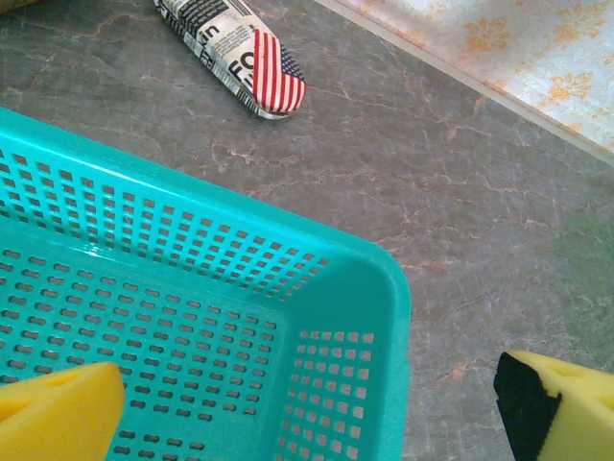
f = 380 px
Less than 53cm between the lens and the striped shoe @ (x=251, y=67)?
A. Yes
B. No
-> A. Yes
